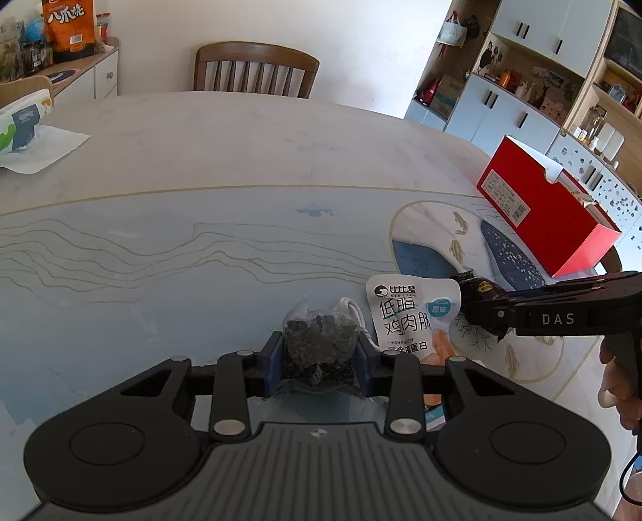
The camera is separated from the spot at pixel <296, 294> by 21 cm.
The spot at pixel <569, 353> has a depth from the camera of 24 cm.
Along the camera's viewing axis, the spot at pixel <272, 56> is 89 cm out.
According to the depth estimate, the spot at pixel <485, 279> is 22 cm from the camera.
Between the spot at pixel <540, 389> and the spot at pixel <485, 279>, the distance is 12 cm.
